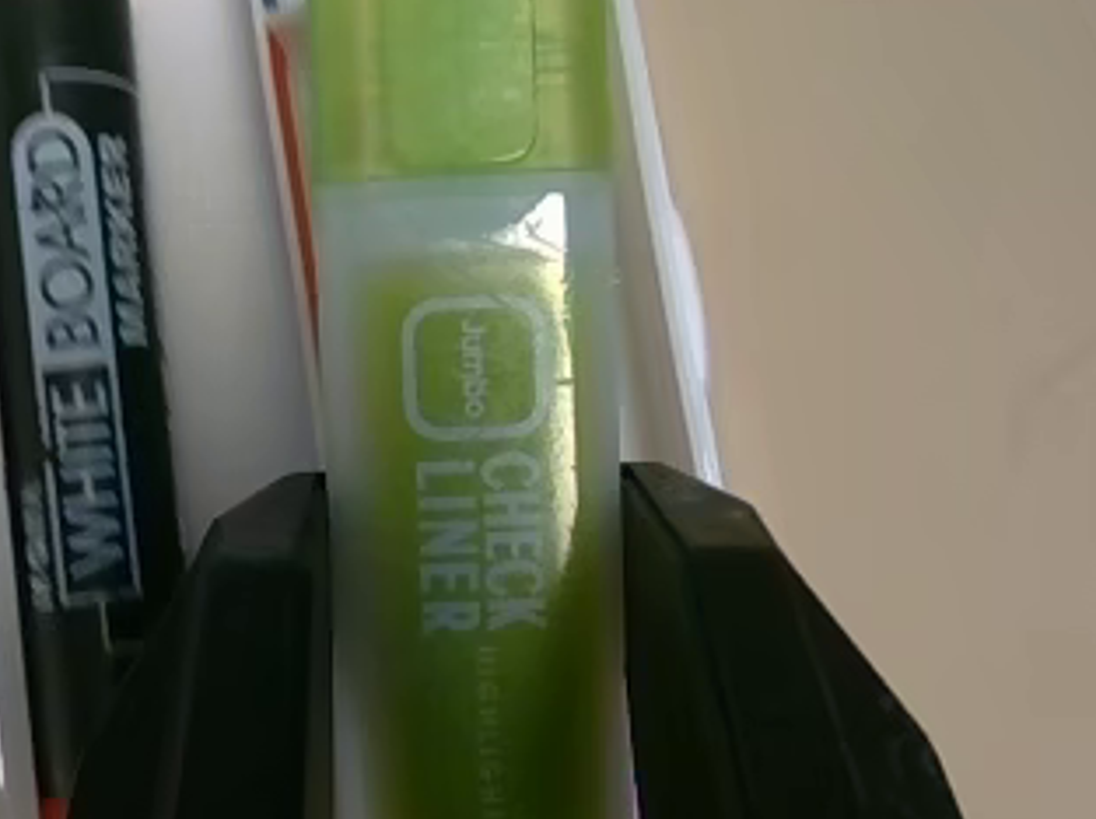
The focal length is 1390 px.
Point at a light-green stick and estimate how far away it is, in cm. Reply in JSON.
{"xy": [453, 288], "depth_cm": 11.2}
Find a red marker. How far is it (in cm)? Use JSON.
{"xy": [75, 376], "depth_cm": 13.6}
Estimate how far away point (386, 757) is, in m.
0.113
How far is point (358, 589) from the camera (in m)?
0.114
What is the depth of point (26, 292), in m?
0.138
